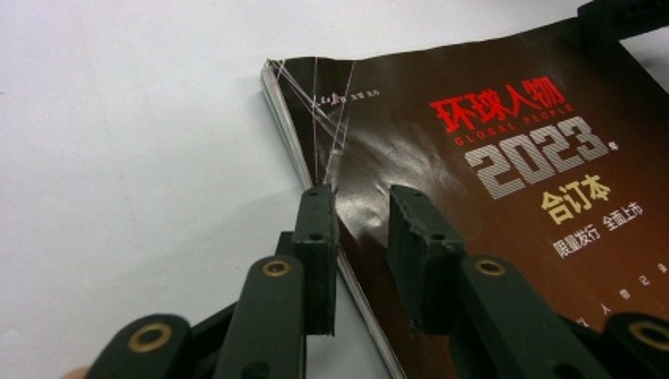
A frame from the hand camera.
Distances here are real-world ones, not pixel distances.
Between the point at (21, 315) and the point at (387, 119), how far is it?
The distance of the point at (387, 119) from the point at (21, 315) is about 132 mm.
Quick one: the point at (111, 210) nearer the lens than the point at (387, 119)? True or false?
True
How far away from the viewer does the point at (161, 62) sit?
The depth of the point at (161, 62) is 140 mm.
